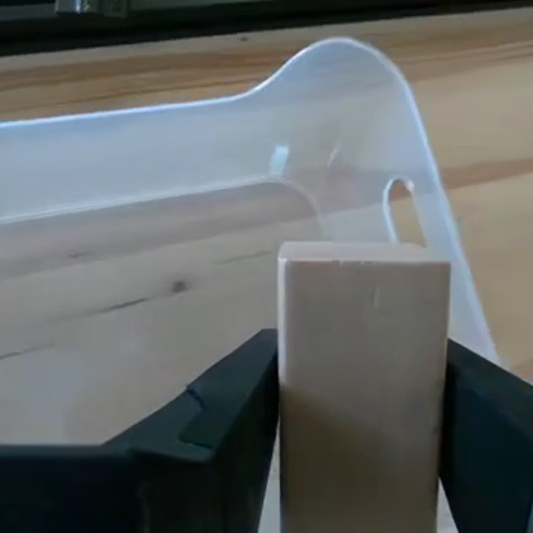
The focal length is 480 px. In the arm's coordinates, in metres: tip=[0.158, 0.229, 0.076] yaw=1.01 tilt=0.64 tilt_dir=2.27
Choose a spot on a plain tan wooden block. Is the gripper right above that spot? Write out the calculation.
Plain tan wooden block: at (363, 369)
Going straight down, the gripper lands at: (355, 354)
Gap right in the picture ≈ -0.007 m
Gap up in the picture ≈ -0.004 m
Picture right, in the arm's axes = (cos(yaw), sin(yaw)) = (cos(1.01), sin(1.01)) = (0.532, 0.847)
Picture up, in the arm's axes = (-sin(yaw), cos(yaw)) = (-0.847, 0.532)
Move = gap right * picture right + gap up * picture up = -0.007 * (0.532, 0.847) + (-0.004) * (-0.847, 0.532) = (0.000, -0.008) m
Goal = tip + move = (0.158, 0.229) + (0.000, -0.008) = (0.158, 0.221) m
Distance to move = sqrt(0.000^2 + (-0.008)^2) = 0.008 m
Lined up (within 0.02 m)? 0.008 < 0.02, so yes
